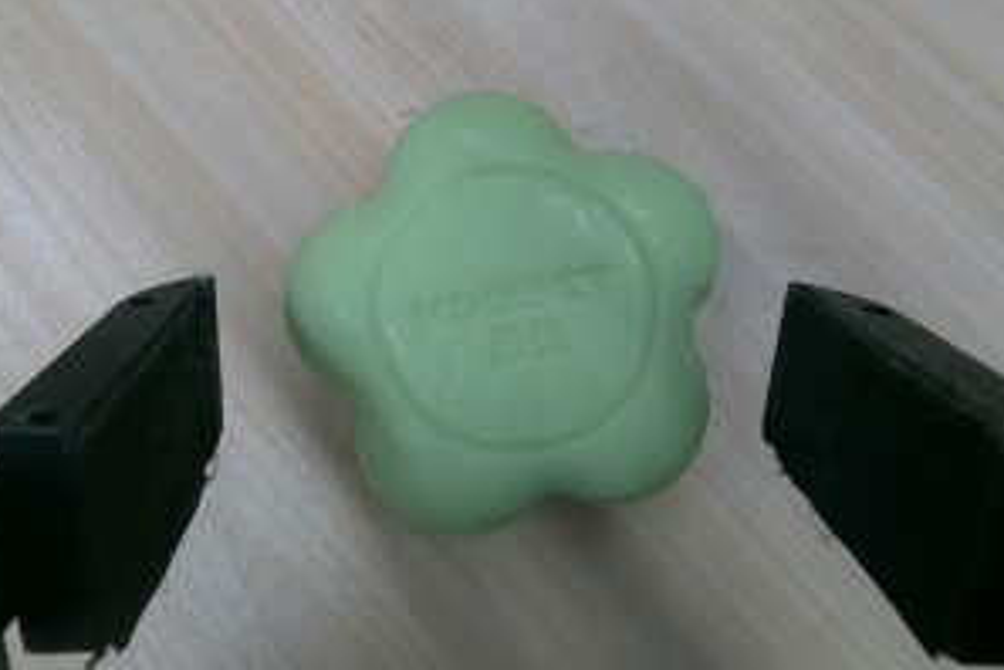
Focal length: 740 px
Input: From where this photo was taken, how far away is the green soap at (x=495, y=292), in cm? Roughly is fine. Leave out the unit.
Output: 10
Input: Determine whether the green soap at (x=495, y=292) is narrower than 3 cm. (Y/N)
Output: N
